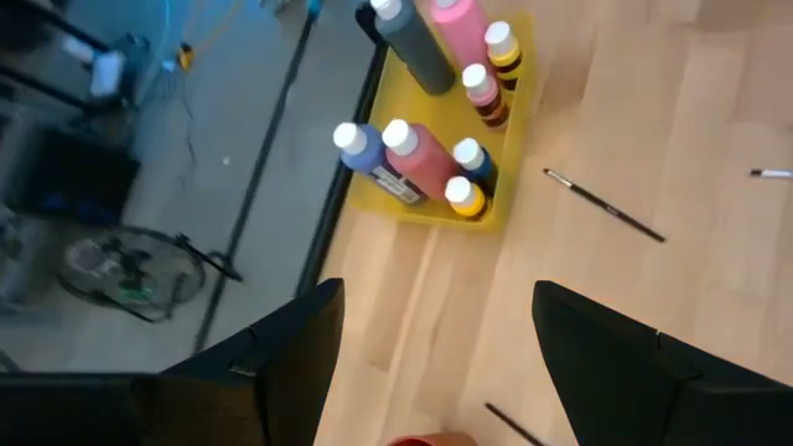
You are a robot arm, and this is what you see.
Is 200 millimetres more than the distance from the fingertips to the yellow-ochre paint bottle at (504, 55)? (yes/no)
No.

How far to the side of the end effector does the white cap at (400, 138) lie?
0.011 metres to the left.

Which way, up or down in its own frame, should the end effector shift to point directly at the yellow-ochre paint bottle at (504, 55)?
Up.

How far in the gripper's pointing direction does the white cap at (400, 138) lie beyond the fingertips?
0.273 metres.

